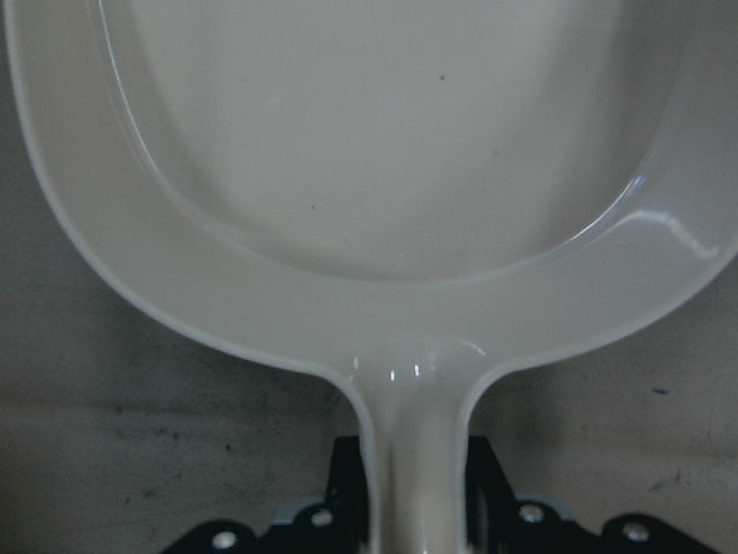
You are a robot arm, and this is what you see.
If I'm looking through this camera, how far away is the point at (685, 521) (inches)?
That's 9.2 inches.
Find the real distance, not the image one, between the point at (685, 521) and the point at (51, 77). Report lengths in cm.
I get 29.7 centimetres.
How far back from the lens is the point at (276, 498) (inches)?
It's about 9.2 inches away.
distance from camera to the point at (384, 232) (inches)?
Roughly 8.0 inches from the viewpoint.
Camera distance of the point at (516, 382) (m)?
Somewhere near 0.222 metres.
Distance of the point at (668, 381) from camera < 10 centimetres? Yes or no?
No
